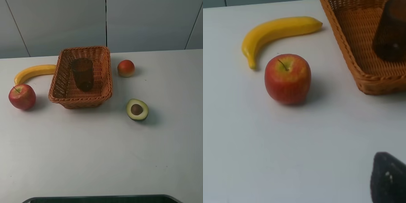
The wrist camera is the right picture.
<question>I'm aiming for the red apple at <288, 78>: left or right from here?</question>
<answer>right</answer>
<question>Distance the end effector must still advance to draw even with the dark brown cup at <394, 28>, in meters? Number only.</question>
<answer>0.353</answer>
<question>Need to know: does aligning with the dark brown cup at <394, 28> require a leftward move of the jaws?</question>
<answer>no</answer>
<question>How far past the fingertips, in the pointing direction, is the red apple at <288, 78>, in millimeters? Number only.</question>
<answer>292</answer>
